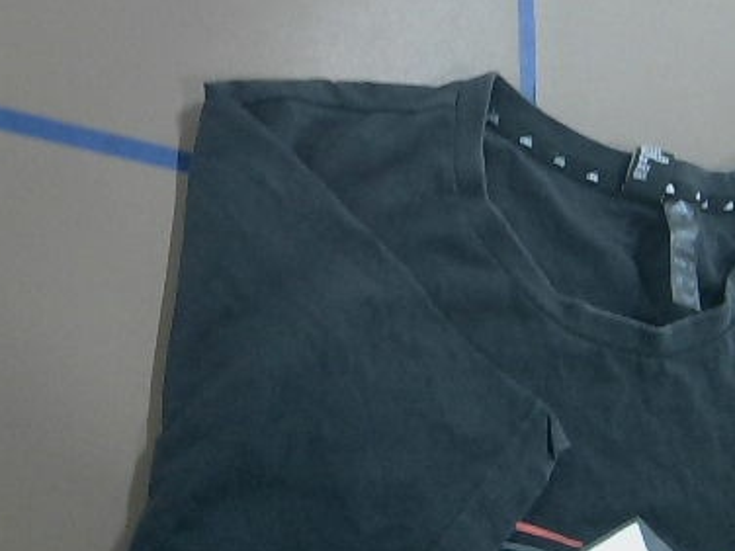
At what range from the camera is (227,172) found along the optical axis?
379mm

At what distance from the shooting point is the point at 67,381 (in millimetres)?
338

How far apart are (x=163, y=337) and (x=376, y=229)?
106mm

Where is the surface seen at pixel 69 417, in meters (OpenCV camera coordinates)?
(-0.110, 0.052, 0.335)

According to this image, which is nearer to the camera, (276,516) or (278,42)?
(276,516)

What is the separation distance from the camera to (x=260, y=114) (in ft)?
1.30

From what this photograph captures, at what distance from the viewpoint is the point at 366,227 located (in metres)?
0.40

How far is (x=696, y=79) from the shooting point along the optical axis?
528 mm

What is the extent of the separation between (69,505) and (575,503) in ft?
0.71

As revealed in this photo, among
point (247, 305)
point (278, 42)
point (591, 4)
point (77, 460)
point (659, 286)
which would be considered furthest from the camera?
point (591, 4)

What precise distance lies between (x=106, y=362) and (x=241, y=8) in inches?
7.03

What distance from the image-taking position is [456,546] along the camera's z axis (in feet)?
1.23

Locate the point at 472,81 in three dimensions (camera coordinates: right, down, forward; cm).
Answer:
(5.2, -9.6, 44.8)

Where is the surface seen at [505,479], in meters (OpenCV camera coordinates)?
(0.059, 0.087, 0.394)

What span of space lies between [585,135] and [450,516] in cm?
21.2

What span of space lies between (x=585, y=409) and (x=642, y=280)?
8.1 cm

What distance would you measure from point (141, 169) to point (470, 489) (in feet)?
0.63

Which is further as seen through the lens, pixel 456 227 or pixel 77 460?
pixel 456 227

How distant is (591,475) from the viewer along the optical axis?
0.42m

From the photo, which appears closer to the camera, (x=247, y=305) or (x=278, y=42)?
(x=247, y=305)

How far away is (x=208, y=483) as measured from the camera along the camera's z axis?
1.108 ft

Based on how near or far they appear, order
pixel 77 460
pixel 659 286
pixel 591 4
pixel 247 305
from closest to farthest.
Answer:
pixel 77 460
pixel 247 305
pixel 659 286
pixel 591 4

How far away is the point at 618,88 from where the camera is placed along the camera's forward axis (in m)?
0.50
